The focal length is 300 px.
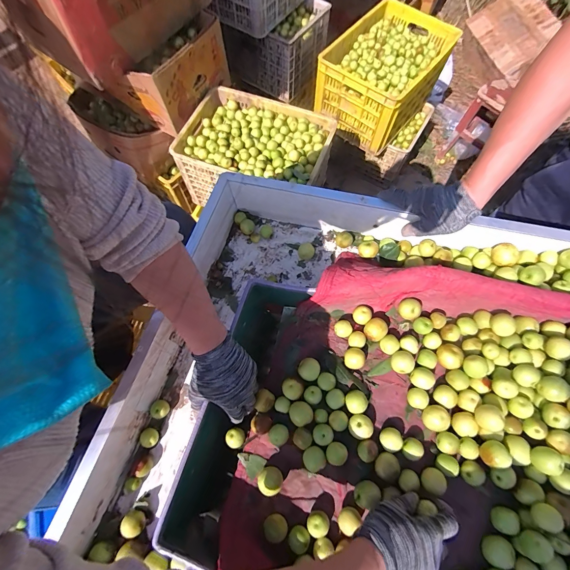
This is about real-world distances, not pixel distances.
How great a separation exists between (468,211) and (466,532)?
465 millimetres

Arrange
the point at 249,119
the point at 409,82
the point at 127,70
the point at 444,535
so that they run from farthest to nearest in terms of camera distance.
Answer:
1. the point at 409,82
2. the point at 249,119
3. the point at 127,70
4. the point at 444,535

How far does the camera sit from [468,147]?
1.79 meters

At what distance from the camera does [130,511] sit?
0.46m

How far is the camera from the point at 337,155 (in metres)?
1.65

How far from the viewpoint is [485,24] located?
74.80 inches

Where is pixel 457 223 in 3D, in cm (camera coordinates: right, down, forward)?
(27.4, -9.7, 48.0)

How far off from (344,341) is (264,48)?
1366mm

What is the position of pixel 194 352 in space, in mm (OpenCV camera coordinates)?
(-132, 98, 440)

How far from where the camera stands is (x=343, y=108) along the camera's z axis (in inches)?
50.75

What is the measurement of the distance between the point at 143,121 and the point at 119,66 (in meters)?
0.25

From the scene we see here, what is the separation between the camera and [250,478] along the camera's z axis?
46.9 centimetres

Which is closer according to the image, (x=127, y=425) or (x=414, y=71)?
(x=127, y=425)

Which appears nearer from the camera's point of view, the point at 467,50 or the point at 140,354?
the point at 140,354

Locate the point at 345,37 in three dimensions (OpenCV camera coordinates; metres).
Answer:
(0.265, -1.082, 1.317)

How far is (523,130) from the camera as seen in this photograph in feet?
1.34

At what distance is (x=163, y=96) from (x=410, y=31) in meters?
1.15

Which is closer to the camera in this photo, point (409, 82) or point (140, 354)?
point (140, 354)

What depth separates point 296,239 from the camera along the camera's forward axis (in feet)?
2.14

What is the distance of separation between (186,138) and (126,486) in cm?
99.4

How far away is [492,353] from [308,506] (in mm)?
370

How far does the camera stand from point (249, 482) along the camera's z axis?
46.8 centimetres

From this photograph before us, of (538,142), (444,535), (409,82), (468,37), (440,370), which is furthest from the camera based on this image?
(468,37)
